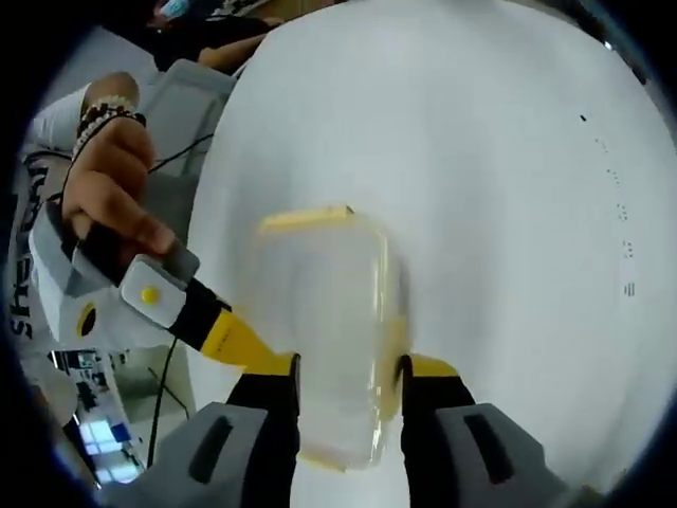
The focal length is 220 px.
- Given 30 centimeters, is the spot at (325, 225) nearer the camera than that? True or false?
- True
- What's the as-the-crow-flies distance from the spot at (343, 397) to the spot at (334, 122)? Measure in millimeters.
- 290 millimeters
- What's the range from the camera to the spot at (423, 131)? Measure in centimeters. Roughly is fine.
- 19 centimeters
